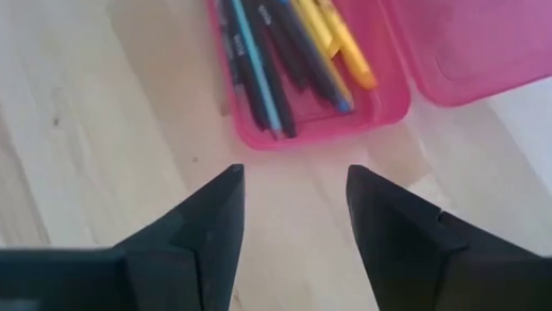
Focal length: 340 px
How far is the tray at (386, 99) from the end effector fingertips? Give it in cm. Reply in plain English. Approximately 22.3 cm.
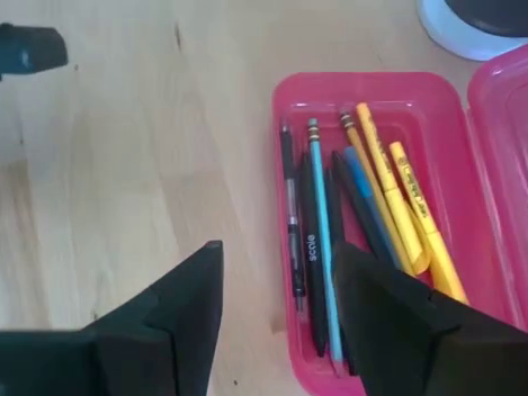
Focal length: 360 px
How far is the red supply box at (395, 214) from the end effector fingertips? Give it in cm. Reply in plain English. Approximately 19.1 cm.
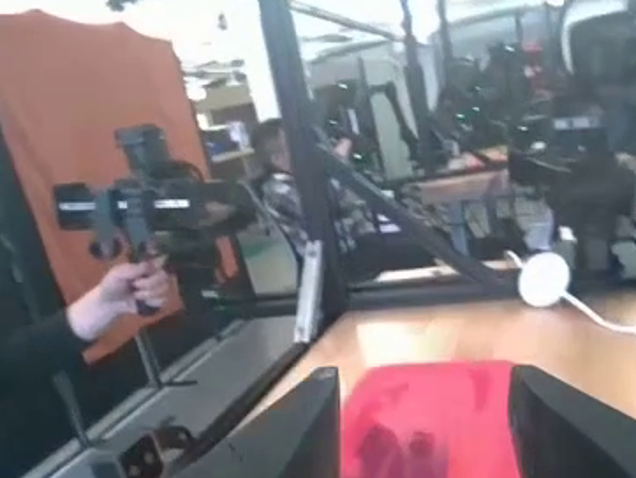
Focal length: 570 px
How far is the box at (416, 454) from the end effector fingertips? Give it in cm. Reply in plain English. Approximately 33.3 cm.
